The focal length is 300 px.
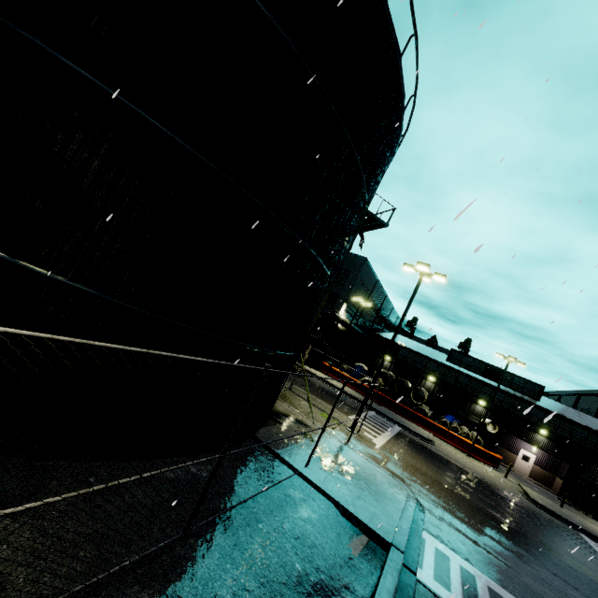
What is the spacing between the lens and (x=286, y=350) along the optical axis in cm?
983

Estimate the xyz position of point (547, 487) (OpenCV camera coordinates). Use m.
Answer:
(27.20, 20.64, 32.78)

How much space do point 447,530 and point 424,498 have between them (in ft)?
6.38

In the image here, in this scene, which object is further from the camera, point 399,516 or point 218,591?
point 399,516

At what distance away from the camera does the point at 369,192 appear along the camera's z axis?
10.9 metres

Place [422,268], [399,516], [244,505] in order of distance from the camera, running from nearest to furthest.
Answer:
[244,505] < [399,516] < [422,268]

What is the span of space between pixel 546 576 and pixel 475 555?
3.76 m

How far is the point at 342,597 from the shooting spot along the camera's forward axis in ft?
19.0

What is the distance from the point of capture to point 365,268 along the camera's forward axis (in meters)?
38.7

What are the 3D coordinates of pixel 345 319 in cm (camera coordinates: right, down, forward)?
(550, 239, 3553)

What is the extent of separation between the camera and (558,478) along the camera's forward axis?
106 feet

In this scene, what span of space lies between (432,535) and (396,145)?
45.5 feet

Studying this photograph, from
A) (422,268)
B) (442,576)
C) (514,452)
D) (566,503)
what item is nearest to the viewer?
(442,576)

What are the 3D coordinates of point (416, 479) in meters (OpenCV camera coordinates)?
(5.59, 8.62, 14.25)

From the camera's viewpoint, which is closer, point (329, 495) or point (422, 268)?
point (329, 495)

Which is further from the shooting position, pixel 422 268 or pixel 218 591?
pixel 422 268

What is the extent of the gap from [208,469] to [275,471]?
86.0 inches

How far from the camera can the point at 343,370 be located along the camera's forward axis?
139 feet

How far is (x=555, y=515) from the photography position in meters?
20.9

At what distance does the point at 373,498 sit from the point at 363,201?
9875 millimetres

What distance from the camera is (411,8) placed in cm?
829

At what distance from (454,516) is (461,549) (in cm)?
286

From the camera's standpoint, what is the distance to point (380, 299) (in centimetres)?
4938
